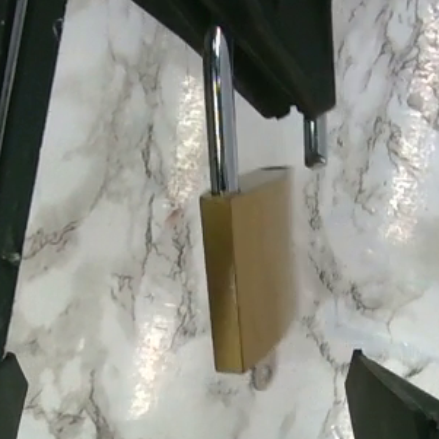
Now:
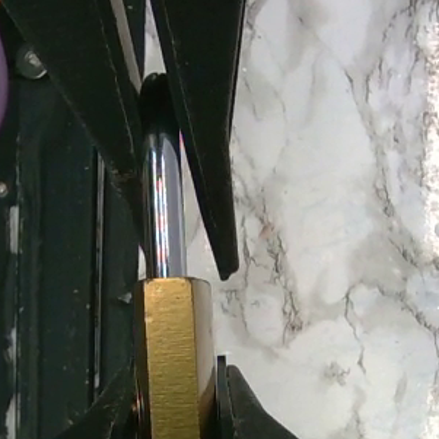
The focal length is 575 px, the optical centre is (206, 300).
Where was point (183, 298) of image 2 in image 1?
moved
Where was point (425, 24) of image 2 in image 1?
[400, 11]
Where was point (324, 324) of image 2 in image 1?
hidden
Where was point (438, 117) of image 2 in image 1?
[391, 126]
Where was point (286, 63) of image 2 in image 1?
hidden
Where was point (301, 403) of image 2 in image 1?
[178, 415]
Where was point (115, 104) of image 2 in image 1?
moved
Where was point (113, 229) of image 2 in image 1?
[4, 178]
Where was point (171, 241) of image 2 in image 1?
moved
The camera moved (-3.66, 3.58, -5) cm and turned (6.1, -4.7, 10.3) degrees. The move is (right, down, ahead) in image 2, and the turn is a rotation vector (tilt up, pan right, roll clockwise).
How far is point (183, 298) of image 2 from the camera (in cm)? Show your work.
In image 1: it moved, so can't triangulate
Depth by eye ≈ 10.1 cm
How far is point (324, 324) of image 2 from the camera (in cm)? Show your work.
In image 1: hidden, so can't triangulate
Depth by eye ≈ 37.8 cm
